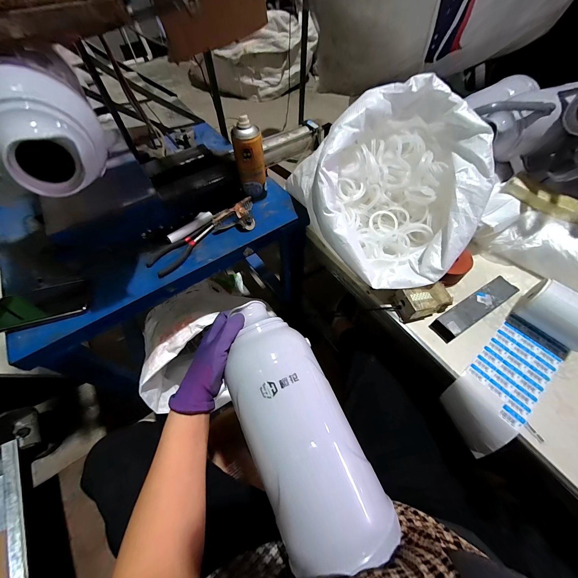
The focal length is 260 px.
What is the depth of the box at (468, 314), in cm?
53.3
